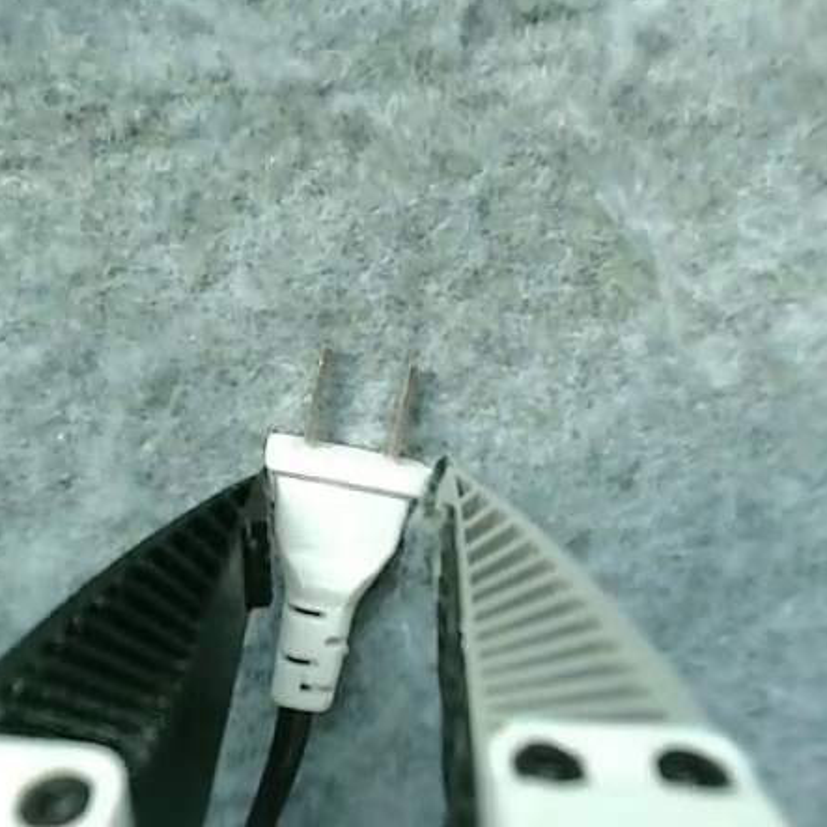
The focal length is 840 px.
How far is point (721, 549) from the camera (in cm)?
13.1
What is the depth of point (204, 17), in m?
0.119
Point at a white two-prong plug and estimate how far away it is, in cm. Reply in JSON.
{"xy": [344, 538], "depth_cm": 12.3}
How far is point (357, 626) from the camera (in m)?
0.132
